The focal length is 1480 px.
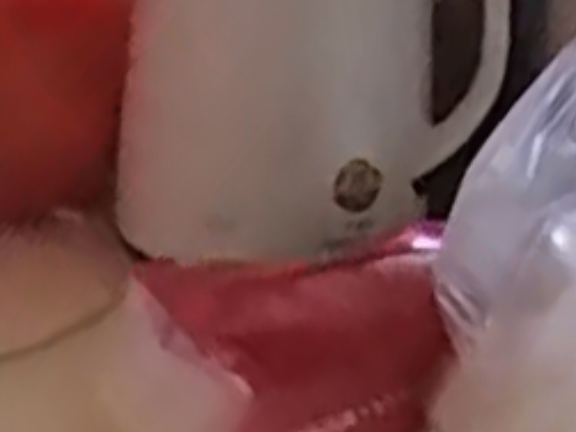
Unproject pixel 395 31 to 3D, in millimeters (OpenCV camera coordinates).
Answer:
(53, -91, 734)

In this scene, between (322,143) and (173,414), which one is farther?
(322,143)

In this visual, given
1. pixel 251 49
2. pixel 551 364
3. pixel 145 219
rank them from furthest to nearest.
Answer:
pixel 145 219, pixel 251 49, pixel 551 364

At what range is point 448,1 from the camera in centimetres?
72.0

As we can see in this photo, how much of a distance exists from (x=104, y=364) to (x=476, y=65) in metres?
0.250

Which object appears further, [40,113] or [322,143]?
[40,113]

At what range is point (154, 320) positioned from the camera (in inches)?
22.03

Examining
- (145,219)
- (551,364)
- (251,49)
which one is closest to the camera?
(551,364)

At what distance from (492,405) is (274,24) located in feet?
0.657

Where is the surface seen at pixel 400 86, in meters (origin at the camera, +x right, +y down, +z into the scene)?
(0.056, -0.065, 0.741)

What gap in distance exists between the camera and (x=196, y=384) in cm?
53.7

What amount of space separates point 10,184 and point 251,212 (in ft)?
0.632

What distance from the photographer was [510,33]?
709 mm

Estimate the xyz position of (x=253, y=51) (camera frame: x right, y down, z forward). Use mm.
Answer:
(-15, -72, 656)

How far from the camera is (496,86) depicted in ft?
2.357

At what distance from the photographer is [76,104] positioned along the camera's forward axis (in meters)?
0.795

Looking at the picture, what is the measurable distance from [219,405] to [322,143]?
0.212 m

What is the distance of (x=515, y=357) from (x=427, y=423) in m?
0.049

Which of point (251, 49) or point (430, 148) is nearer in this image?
point (251, 49)

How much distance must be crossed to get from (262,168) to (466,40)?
124mm

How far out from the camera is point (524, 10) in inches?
27.65

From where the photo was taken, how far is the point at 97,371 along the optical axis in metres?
0.592

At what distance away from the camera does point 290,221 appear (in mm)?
705
